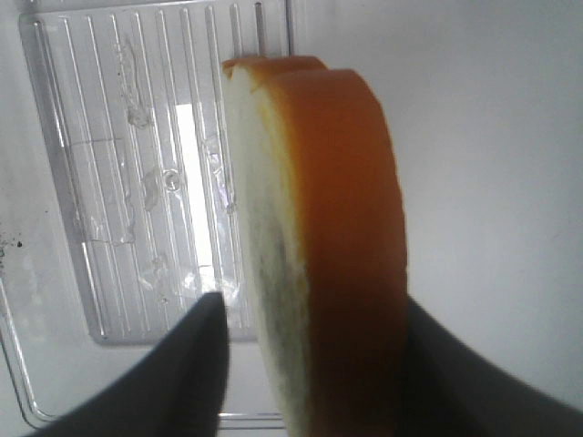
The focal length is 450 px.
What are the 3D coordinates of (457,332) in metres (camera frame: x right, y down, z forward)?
(0.087, 0.068, 0.239)

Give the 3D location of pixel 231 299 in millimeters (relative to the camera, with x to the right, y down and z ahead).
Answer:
(-32, 52, 242)

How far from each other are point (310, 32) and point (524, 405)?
0.564 feet

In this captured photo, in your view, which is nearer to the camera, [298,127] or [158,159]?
[298,127]

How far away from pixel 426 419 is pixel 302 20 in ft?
0.551

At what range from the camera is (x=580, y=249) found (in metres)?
0.222

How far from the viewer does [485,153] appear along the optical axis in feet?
0.693

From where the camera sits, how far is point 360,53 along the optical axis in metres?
0.202

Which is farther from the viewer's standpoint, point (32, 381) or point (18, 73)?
point (32, 381)

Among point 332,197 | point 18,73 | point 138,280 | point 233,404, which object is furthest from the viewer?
point 233,404

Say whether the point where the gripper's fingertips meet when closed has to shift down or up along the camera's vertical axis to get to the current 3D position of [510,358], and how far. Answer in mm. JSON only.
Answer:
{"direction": "down", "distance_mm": 51}

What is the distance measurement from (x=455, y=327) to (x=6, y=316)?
243 millimetres

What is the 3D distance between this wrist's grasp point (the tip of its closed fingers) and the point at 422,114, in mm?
127

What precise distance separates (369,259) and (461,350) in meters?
0.023

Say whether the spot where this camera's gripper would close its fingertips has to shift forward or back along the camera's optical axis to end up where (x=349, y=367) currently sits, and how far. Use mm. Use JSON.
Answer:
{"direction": "back", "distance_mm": 28}

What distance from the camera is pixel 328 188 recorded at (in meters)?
0.088

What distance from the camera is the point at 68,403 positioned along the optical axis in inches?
10.59

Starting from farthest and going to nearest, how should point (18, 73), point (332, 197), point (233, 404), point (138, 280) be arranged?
point (233, 404) → point (138, 280) → point (18, 73) → point (332, 197)

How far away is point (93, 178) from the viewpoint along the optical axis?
226mm

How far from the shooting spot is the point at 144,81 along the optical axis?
0.691 ft

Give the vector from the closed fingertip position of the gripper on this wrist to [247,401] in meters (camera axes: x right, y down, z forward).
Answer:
(-0.025, 0.082, 0.140)

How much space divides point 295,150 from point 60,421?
59mm

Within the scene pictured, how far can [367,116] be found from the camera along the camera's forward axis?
9.2 cm

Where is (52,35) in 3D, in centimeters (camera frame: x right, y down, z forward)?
(-10.8, -7.5, 20.7)

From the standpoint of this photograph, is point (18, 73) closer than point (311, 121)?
No

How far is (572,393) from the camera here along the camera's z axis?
0.245 m

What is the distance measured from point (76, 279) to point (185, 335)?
0.585ft
